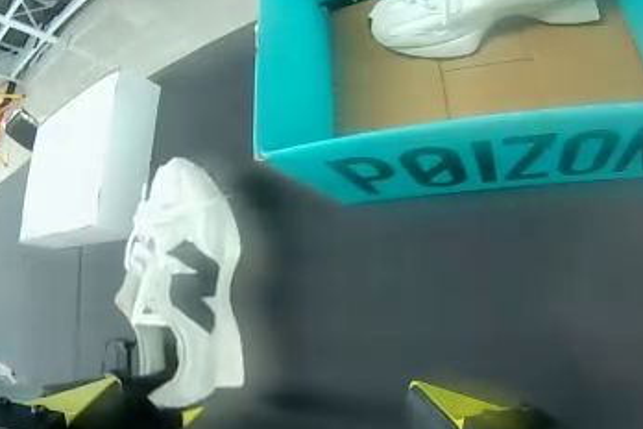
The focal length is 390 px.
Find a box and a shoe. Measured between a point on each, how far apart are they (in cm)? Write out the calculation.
Box: at (91, 154), depth ~ 60.4 cm
Shoe: at (185, 241), depth ~ 40.4 cm
Difference in the image plane ~ 26.4 cm
Depth difference = 60.4 - 40.4 = 20.0 cm
Distance = sqrt(difference in the image plane**2 + depth difference**2) = sqrt(26.4**2 + 20.0**2) = 33.1 cm
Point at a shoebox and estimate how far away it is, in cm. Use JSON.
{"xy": [333, 98], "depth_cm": 45.1}
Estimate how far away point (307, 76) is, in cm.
40.4
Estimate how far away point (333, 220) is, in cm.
44.1
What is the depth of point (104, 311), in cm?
69.3
